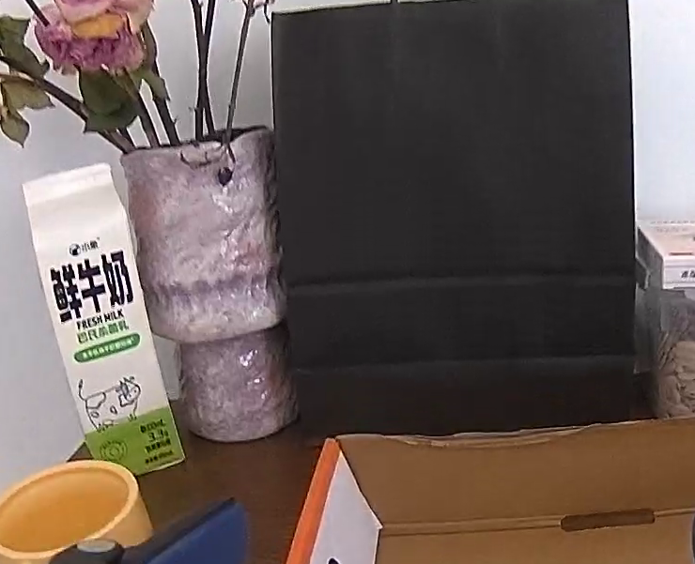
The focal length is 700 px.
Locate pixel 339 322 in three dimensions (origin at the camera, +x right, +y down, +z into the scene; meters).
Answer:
(-0.006, 0.030, 0.522)

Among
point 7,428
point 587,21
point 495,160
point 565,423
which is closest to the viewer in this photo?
point 587,21

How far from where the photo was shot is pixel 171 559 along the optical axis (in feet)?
0.357

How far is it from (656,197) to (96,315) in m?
0.464

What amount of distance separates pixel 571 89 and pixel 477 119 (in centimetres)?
6.8

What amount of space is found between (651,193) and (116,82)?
0.441 metres

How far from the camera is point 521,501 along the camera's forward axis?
0.395m

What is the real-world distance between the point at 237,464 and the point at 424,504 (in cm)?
18.0

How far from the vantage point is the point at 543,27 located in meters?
0.441

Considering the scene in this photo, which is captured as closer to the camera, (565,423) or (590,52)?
(590,52)

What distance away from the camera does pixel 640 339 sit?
51.9cm

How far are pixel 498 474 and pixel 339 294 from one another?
186 mm

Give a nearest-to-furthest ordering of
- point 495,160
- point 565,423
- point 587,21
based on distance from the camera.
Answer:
point 587,21, point 495,160, point 565,423

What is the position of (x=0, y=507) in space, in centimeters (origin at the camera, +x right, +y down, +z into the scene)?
(-20.4, 12.2, 35.3)

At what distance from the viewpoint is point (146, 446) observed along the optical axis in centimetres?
52.3

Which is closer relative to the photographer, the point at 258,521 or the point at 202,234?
the point at 258,521

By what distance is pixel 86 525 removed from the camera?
1.259 ft

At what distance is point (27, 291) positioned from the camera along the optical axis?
68.3 cm

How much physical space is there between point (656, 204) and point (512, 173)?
180 millimetres

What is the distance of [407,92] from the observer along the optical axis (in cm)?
47.5

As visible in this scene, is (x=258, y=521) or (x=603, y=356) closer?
(x=258, y=521)

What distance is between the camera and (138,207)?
1.683 feet

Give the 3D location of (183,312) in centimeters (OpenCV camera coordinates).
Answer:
(-12.4, 2.1, 51.9)
